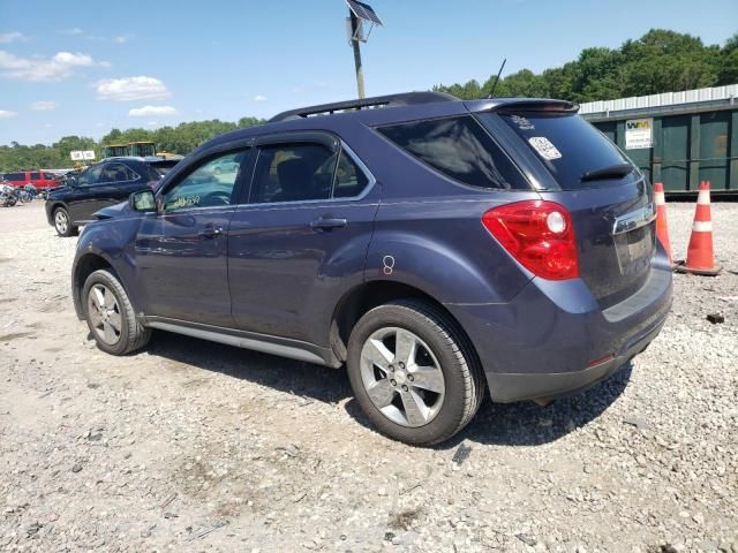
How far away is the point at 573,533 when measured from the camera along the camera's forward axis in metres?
2.46

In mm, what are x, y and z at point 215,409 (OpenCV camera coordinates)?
(-1022, 885, 3910)

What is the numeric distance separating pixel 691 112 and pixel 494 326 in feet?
39.9

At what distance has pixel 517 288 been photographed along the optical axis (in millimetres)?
2695

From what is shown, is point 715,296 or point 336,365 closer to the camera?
point 336,365

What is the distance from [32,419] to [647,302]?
388cm

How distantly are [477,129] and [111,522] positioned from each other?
2569mm

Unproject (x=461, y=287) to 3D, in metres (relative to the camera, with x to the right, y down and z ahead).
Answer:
(0.44, 0.05, 2.81)

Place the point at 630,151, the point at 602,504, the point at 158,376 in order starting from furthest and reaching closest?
the point at 630,151, the point at 158,376, the point at 602,504

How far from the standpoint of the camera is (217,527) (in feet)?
8.75

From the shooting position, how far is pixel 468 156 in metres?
2.93

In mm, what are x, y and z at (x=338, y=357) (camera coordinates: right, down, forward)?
(-181, 482, 3490)

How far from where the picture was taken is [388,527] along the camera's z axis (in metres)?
2.60

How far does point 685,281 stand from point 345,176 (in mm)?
4417

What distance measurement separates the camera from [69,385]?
14.8 feet

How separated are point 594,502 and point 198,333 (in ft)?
9.33

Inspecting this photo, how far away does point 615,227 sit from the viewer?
9.54 feet

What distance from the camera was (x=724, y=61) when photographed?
77.5 m

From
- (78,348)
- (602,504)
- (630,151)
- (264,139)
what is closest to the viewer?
(602,504)

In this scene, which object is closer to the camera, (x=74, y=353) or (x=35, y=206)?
(x=74, y=353)

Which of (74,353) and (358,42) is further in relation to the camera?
(358,42)

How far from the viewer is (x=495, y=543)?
2.44m

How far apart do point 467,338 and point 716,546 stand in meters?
1.32
